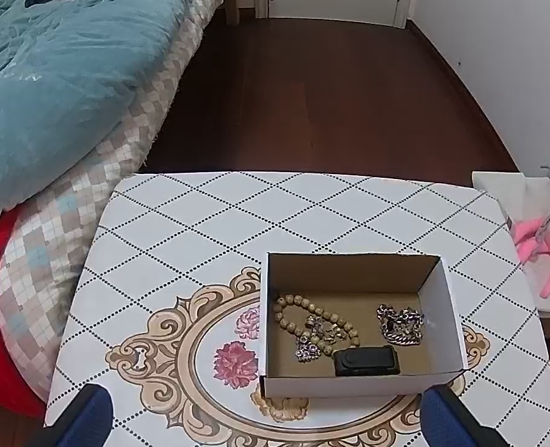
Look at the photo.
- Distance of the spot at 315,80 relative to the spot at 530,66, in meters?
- Best guess: 0.890 meters.
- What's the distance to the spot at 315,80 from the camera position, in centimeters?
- 154.8 centimeters from the camera.
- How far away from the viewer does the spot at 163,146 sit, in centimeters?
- Roughly 124.9 centimeters from the viewpoint.
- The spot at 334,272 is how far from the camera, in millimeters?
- Approximately 361 millimeters.
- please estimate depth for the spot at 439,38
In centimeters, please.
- The depth is 168.0 centimeters.
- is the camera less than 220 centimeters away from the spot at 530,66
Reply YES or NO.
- YES
